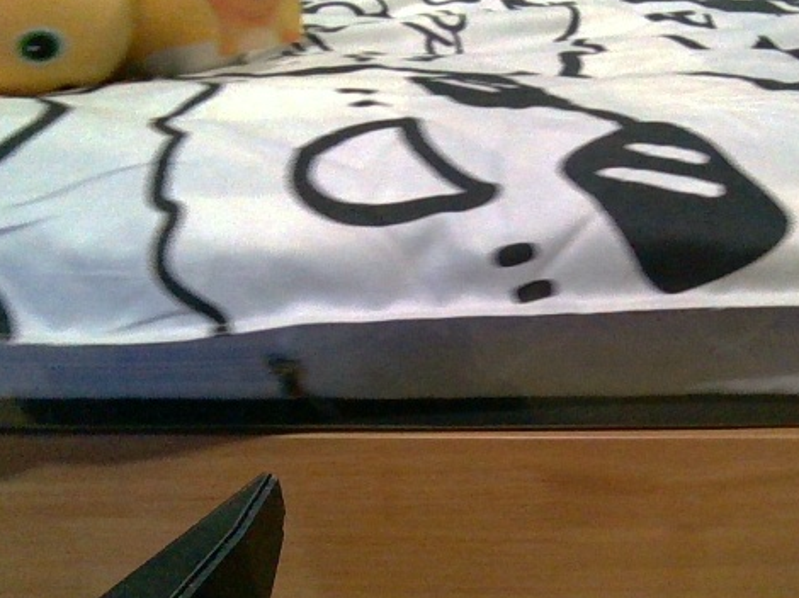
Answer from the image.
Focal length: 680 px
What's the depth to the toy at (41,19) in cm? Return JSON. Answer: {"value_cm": 27.8}
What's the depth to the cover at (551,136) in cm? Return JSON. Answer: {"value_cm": 24.2}
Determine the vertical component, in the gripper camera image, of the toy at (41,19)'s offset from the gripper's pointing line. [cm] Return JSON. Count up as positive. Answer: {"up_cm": 4.9}
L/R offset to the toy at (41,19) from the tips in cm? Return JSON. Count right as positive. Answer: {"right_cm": -19.9}
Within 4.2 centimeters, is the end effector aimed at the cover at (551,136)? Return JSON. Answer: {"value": true}
